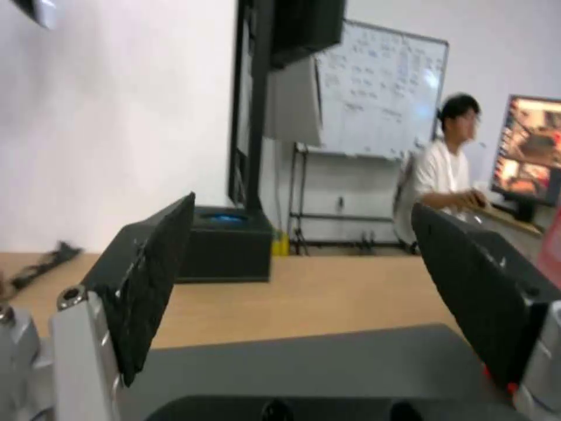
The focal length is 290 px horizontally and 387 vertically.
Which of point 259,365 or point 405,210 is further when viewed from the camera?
point 405,210

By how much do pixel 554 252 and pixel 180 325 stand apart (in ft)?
1.81

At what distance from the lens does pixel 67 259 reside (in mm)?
593

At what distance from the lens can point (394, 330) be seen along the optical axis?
1.731 ft

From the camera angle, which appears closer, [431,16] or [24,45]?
[24,45]

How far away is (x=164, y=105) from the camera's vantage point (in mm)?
625

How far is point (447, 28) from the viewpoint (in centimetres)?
297.3

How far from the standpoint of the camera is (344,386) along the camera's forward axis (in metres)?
0.40

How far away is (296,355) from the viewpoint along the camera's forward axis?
0.44 meters

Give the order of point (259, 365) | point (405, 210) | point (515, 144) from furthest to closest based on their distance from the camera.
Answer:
1. point (405, 210)
2. point (515, 144)
3. point (259, 365)

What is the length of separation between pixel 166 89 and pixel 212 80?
0.10m

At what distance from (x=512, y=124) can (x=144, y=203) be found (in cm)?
168.1

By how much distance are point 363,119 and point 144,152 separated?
2.67 m

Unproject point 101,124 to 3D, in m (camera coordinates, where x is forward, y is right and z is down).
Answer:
(0.603, -0.384, -0.140)

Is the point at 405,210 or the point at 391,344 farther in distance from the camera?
the point at 405,210

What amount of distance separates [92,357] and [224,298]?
0.51m

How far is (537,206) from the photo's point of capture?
1345mm

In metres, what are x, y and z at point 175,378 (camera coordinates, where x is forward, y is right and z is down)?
(0.373, -0.140, 0.167)

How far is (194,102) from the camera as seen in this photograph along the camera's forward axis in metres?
0.64

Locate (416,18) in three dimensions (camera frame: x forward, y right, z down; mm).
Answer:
(2874, 1401, -1486)

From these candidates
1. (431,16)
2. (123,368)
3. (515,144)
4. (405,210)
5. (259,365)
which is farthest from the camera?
(431,16)

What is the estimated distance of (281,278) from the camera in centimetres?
65.3

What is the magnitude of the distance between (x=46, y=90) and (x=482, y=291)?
0.75 m
